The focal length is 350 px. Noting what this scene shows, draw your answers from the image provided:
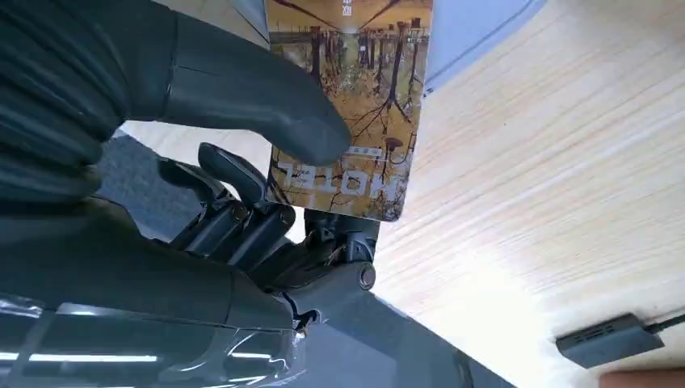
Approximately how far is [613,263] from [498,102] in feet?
0.584

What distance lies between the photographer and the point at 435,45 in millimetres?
130

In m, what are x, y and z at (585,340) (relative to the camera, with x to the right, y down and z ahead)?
(0.210, 0.125, 0.299)

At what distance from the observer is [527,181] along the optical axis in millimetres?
200

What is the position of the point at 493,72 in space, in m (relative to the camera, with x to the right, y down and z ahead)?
(0.068, -0.056, 0.157)

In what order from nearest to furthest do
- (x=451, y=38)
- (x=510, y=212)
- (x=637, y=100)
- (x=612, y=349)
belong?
(x=451, y=38), (x=637, y=100), (x=510, y=212), (x=612, y=349)

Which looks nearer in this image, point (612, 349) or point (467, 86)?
point (467, 86)

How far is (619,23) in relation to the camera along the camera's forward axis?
5.60 inches

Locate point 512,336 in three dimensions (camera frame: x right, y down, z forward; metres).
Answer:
(0.158, 0.131, 0.324)

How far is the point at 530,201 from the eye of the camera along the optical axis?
212mm

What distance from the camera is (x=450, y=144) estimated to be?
0.183m

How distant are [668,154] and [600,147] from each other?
38 mm

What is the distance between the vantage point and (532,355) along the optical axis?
0.344 meters

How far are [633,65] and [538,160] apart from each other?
0.057 m

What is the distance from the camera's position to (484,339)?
331mm

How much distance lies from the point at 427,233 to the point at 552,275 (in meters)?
0.112

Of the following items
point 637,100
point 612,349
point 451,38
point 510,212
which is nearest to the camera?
point 451,38

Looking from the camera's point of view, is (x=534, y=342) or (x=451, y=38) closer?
(x=451, y=38)

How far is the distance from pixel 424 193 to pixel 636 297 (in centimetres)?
21.7

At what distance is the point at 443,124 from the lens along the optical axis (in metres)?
0.175

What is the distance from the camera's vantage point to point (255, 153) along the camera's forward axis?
7.63 inches

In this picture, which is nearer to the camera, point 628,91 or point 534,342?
point 628,91

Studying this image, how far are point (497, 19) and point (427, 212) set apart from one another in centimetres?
12.2
